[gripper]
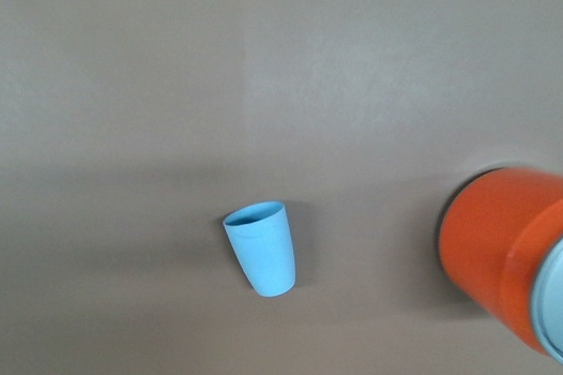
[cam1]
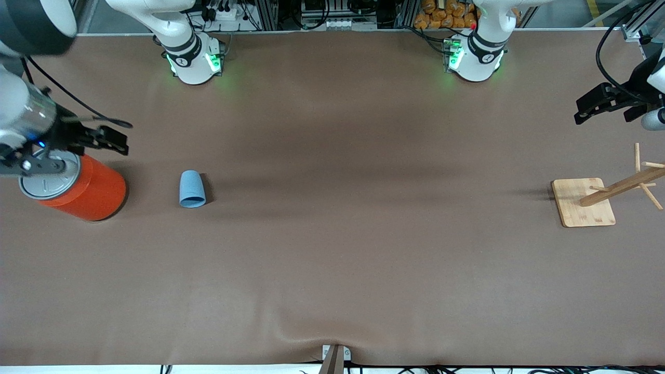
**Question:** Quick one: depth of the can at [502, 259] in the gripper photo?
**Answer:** 15.8 inches

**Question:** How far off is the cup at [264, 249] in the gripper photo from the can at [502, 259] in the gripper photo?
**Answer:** 9.9 inches

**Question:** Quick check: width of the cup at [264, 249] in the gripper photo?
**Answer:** 2.9 inches

